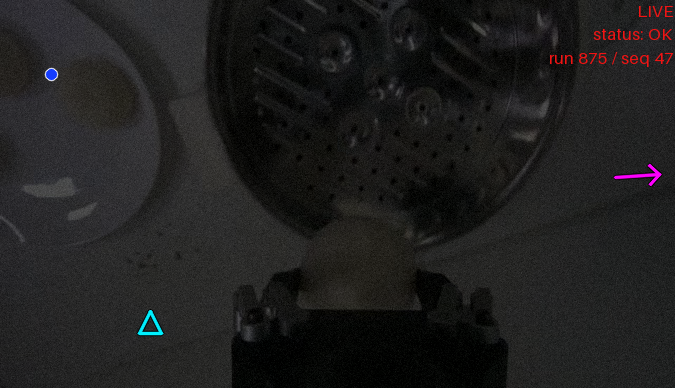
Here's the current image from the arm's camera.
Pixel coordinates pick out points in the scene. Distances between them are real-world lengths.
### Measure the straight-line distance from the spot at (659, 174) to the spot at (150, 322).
0.892 m

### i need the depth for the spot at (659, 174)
0.605 m

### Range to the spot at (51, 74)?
0.418 m

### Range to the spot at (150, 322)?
0.550 m

